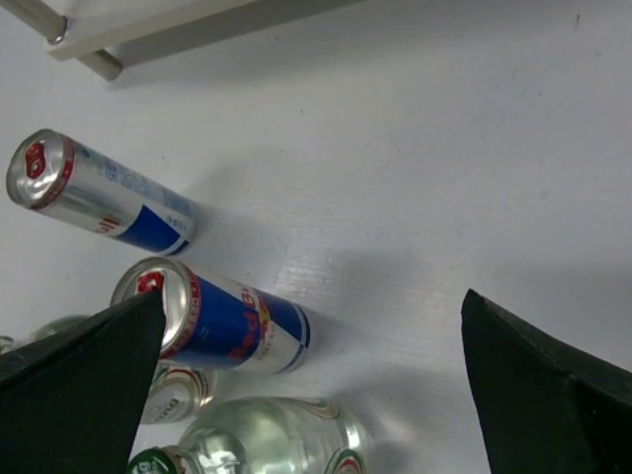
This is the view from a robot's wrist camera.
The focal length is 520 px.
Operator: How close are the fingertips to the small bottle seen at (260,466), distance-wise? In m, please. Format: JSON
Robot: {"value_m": 0.105}
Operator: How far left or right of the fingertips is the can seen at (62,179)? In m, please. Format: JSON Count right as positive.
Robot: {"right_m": -0.157}
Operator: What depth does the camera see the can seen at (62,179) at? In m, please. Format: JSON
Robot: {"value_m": 0.314}
